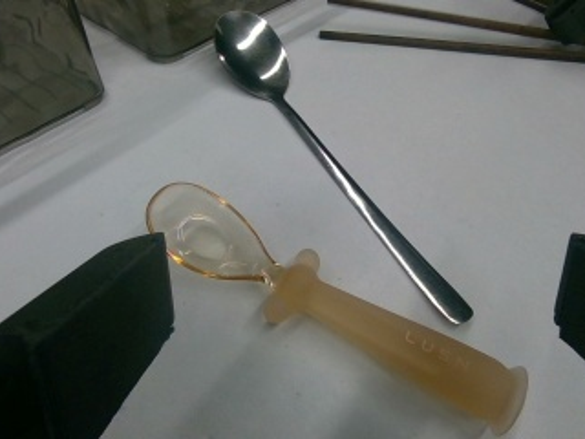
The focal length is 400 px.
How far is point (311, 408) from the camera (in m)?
0.116
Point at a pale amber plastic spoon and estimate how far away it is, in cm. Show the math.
Position in the image: (214, 246)
Opposite edges: (148, 204), (519, 414)
Size in pixels = sqrt((519 - 148)^2 + (414 - 204)^2) = 426 px
True size ≈ 14.1 cm
Depth = focal length * true size / size in pixels = 400 * 14.1 / 426 = 13.2 cm
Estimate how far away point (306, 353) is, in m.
0.126
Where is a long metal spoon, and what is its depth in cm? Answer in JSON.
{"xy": [247, 42], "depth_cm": 19.4}
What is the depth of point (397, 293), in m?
0.143
